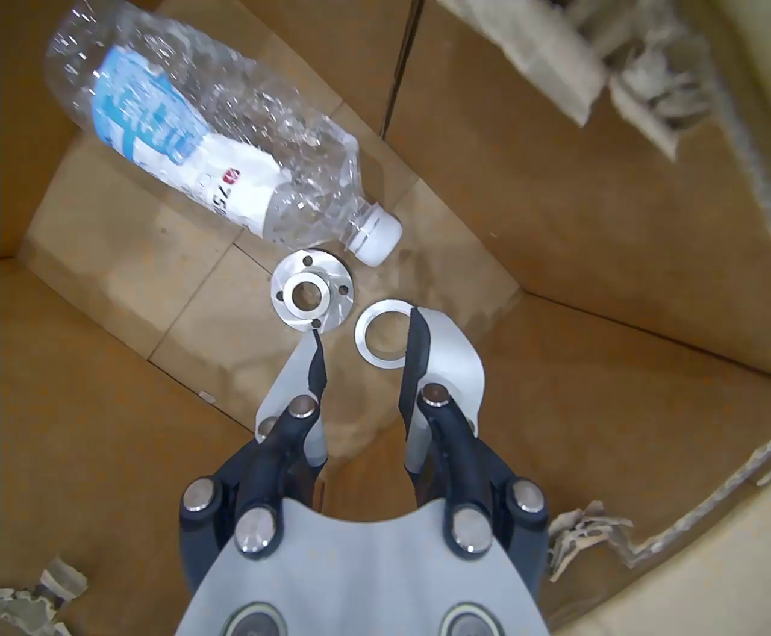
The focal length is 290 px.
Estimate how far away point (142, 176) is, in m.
0.174
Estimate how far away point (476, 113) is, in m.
0.091
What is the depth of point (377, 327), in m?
0.214
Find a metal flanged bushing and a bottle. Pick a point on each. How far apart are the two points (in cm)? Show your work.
Metal flanged bushing: at (317, 272), depth ≈ 19.1 cm
Bottle: at (202, 115), depth ≈ 12.7 cm
Difference across the image ≈ 7.6 cm
Depth difference = 19.1 - 12.7 = 6.4 cm
Straight-line distance = √(difference across the image² + depth difference²) = √(7.6² + 6.4²) = 9.9 cm
